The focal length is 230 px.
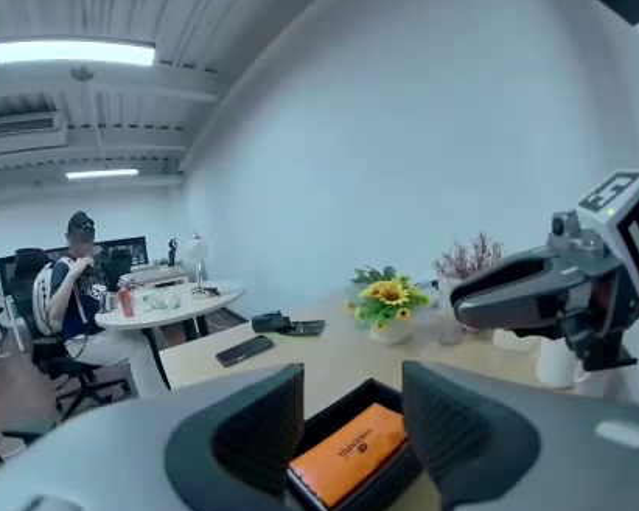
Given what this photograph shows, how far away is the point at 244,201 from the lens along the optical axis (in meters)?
2.454

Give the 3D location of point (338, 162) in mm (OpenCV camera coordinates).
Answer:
(109, -592, 1420)

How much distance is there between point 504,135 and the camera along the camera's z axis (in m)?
0.721

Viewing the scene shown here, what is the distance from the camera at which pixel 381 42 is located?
1.015 m

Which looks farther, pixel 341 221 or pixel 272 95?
pixel 272 95

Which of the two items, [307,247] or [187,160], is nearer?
[307,247]

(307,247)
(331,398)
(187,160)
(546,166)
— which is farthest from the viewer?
(187,160)

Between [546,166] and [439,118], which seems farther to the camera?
[439,118]

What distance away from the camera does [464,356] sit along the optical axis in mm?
480

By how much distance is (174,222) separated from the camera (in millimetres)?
4875

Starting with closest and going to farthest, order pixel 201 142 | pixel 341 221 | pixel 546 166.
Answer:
1. pixel 546 166
2. pixel 341 221
3. pixel 201 142

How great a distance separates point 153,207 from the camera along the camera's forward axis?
14.962 ft

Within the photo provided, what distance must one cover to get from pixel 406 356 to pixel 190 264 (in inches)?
197.99

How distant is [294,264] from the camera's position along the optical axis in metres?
1.952

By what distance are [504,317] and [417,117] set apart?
117.1 centimetres

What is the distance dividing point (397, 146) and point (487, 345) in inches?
39.93

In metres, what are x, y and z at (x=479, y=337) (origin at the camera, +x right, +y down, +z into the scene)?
(0.437, 0.233, 0.538)

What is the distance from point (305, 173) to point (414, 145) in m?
0.851

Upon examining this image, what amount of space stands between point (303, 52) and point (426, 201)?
1501 mm

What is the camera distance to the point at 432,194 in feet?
3.336

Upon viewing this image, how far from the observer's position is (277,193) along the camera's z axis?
1.969m

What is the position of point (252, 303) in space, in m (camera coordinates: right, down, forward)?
(-0.793, 0.566, 2.734)

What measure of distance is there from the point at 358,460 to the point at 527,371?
425 mm
